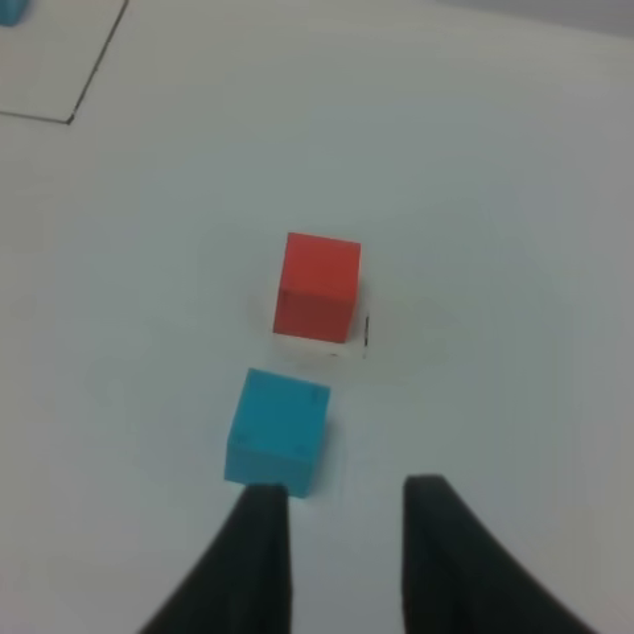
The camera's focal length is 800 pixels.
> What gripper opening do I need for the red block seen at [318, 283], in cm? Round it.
approx. 4 cm
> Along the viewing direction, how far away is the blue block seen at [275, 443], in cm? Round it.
approx. 36 cm
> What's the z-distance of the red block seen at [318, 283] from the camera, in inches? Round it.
approx. 16 in
